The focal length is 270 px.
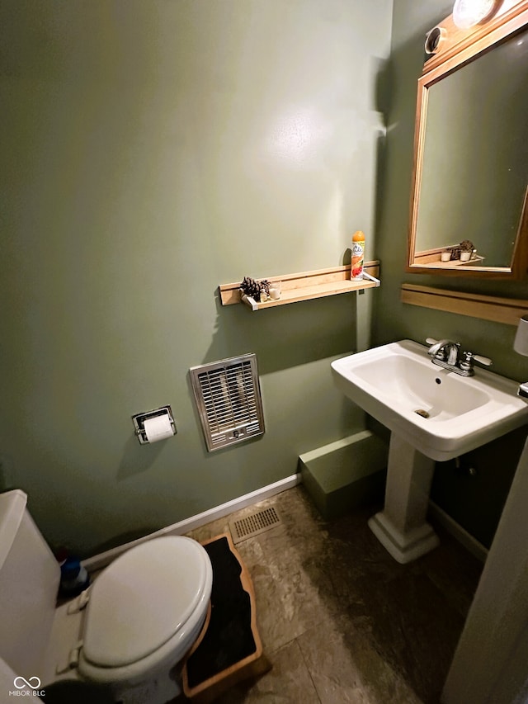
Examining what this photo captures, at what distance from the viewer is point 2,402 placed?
0.95 meters

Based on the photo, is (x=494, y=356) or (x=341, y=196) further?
(x=341, y=196)

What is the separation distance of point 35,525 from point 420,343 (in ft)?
5.79

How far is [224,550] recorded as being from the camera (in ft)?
4.20

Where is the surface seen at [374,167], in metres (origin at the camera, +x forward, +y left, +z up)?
(1.22, -0.49, 0.83)

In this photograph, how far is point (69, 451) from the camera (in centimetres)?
109

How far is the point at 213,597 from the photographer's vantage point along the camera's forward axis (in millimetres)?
1123

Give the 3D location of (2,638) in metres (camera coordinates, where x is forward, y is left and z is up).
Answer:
(0.69, 0.67, -0.73)

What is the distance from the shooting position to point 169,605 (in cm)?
84

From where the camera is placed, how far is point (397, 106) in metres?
1.11

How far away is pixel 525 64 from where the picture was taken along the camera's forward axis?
0.75 metres

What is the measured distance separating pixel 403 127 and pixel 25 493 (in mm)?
2102

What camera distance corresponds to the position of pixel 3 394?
0.94 m

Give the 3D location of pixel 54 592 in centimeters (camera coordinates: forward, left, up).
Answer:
(101, 78, -89)

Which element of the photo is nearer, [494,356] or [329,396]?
[494,356]

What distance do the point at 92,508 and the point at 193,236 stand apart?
1253mm

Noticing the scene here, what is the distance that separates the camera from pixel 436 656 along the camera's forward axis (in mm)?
952

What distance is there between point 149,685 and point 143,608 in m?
0.24

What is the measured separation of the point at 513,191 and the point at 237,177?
0.90m

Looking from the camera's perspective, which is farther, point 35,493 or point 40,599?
point 35,493

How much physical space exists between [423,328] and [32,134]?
156 centimetres
